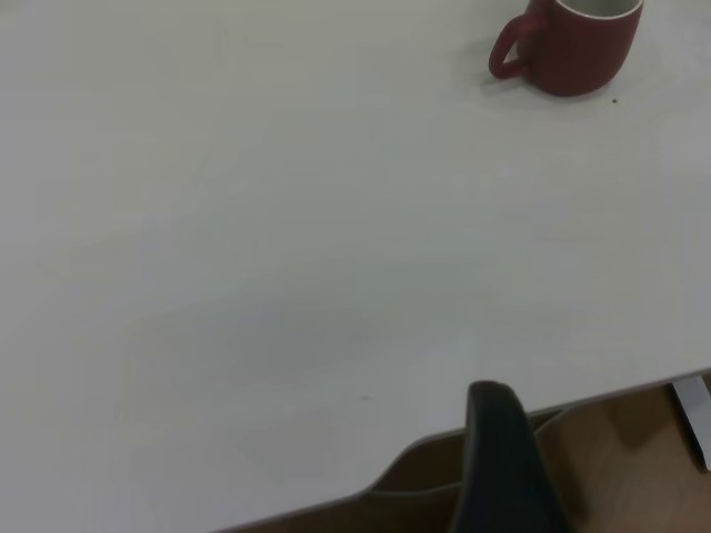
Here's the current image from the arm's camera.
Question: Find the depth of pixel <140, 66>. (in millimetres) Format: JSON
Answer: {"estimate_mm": 589}

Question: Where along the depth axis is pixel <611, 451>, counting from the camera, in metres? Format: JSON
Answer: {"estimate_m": 1.272}

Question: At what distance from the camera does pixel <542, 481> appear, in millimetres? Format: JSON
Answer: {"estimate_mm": 94}

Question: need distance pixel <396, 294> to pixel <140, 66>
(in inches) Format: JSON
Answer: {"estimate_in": 12.0}

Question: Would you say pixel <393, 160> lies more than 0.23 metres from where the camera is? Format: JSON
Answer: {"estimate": true}

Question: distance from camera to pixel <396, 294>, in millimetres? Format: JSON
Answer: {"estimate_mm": 497}

